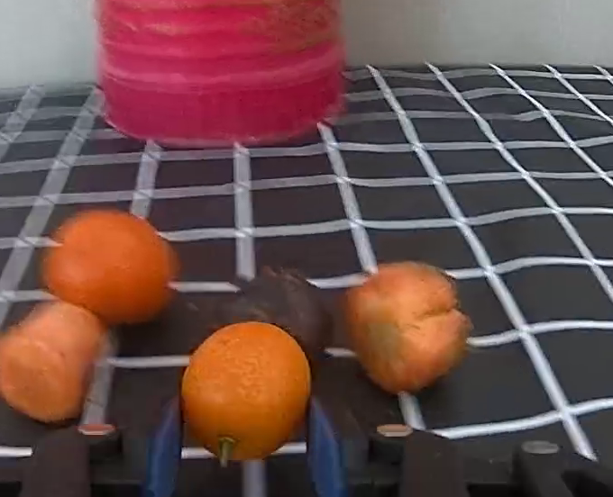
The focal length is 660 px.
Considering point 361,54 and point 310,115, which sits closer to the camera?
point 310,115

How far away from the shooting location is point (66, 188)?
0.309m

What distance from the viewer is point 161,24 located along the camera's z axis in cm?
32.3

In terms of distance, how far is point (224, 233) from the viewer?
273mm

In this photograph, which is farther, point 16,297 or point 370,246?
point 370,246

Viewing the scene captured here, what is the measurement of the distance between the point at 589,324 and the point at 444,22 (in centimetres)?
32.1

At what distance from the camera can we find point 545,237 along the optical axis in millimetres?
271

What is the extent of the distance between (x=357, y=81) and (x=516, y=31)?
0.153 m

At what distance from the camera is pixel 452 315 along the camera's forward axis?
0.188 m

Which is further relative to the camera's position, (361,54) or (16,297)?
(361,54)

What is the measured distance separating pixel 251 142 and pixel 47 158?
11.1 cm

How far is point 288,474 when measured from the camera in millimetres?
170

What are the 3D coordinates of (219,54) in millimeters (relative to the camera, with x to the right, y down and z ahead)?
(-43, -99, 328)

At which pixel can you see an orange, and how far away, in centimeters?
(246, 391), 12.2 centimeters

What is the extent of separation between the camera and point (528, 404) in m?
0.190

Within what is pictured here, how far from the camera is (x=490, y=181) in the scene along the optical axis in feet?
1.034

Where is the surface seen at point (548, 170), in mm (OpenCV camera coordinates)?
(125, -39, 328)

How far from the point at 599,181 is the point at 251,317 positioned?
0.711 ft
